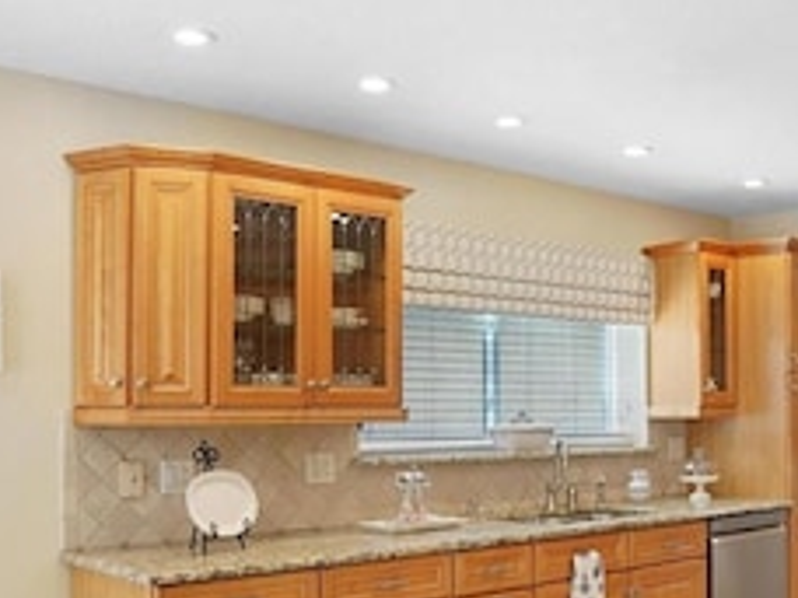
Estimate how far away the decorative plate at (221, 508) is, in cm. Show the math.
Edges: (184, 503), (259, 503)
True span ~ 27.2 cm
Apparent span = 259 - 184 = 75 px
Focal length ~ 1080 px
Depth = focal length * true span / apparent span = 1080 * 27.2 / 75 = 391.7 cm
